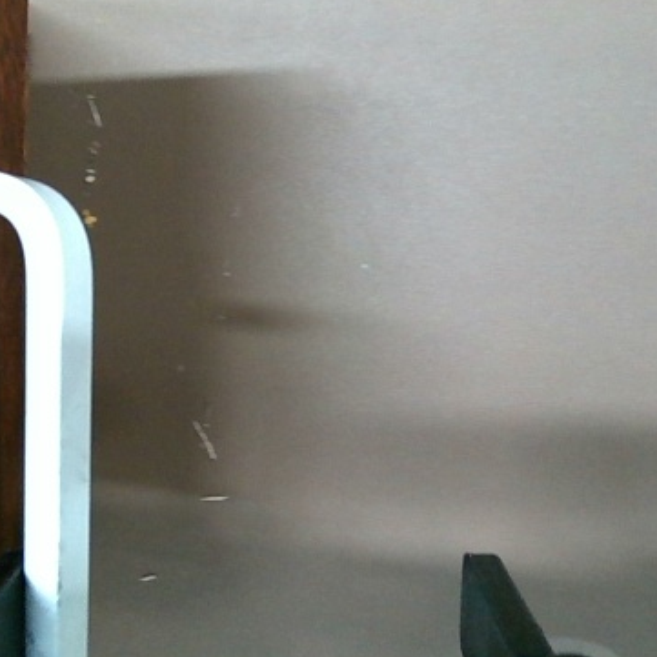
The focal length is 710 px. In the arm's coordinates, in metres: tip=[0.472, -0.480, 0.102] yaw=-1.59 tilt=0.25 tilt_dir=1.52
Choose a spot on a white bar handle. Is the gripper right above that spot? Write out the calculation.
White bar handle: at (53, 241)
Going straight down, the gripper lands at: (345, 440)
Error right in the picture ≈ -0.024 m
Error up in the picture ≈ 0.078 m
Picture right, in the arm's axes = (cos(yaw), sin(yaw)) = (cos(-1.59), sin(-1.59)) = (-0.019, -1.000)
Picture up, in the arm's axes = (-sin(yaw), cos(yaw)) = (1.000, -0.019)
Move = error right · picture right + error up · picture up = -0.024 · (-0.019, -1.000) + 0.078 · (1.000, -0.019) = (0.078, 0.023) m
New position = tip + move = (0.472, -0.480) + (0.078, 0.023) = (0.550, -0.457) m
Distance to move = √(0.078² + 0.023²) = 0.081 m
Lined up (within 0.02 m)? 0.081 ≥ 0.02, so no
